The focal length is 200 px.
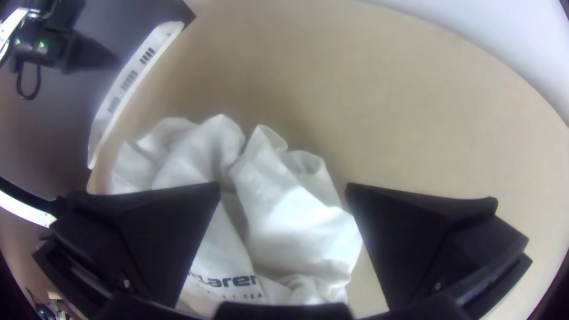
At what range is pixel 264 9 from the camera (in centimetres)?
35.4

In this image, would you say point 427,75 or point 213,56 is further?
point 213,56

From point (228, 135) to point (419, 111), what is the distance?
186 millimetres

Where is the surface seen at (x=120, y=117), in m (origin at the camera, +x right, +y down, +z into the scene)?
(-0.459, -0.051, 0.427)

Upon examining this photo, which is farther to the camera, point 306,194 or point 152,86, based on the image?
point 152,86

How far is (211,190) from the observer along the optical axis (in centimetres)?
9.5

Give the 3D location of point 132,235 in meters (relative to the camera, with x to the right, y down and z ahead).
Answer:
(-0.044, 0.029, 0.041)

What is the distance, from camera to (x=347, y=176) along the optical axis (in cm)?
18.1

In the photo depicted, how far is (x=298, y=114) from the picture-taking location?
0.227m

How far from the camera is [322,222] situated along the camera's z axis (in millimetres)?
119

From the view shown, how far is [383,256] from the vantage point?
0.067 m

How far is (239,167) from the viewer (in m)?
0.132

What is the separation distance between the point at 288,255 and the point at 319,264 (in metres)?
0.022

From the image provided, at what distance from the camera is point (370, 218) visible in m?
0.080

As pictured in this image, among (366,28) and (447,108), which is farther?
(366,28)

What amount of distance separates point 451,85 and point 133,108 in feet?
2.035

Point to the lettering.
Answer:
(237, 281)

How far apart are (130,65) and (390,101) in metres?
0.971
